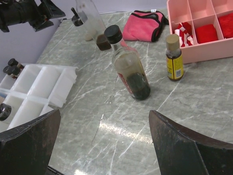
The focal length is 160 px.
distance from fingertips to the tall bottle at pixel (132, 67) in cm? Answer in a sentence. The Euclidean distance from the gripper fingertips to the tall bottle at pixel (132, 67) is 22.4cm.
